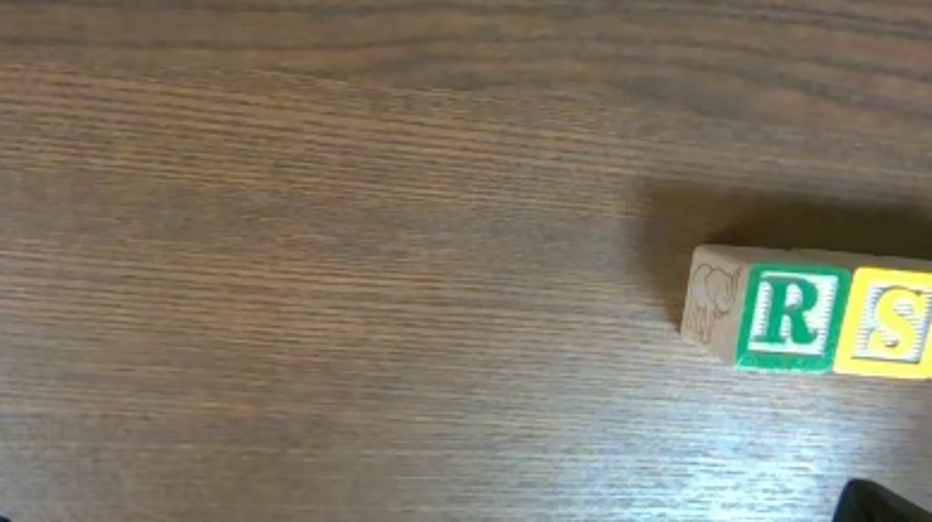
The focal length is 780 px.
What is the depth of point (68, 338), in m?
0.219
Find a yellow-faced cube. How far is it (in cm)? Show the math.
Position in the image: (899, 317)
Edge pixels: (890, 375), (900, 272)
Apparent span = sqrt((900 - 890)^2 + (375 - 272)^2) = 103 px
Real span: about 2.9 cm
Distance from the camera = focal length * real span / apparent span = 780 * 2.9 / 103 = 22.0 cm
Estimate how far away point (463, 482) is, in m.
0.242
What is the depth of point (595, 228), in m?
0.230
